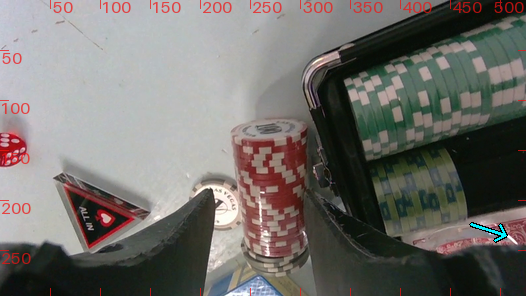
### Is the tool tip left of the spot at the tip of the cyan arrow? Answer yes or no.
Yes

